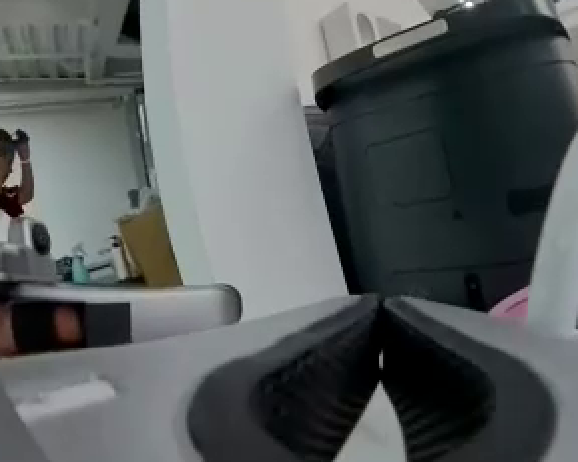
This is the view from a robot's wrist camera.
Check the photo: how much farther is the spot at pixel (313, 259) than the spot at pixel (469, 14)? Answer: Around 28 centimeters.
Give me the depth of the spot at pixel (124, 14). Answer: Around 198 centimeters.
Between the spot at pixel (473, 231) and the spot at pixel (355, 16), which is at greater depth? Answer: The spot at pixel (355, 16).
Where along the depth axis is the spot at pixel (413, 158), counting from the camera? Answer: Around 48 centimeters.
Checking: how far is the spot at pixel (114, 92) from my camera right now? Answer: Around 309 centimeters.
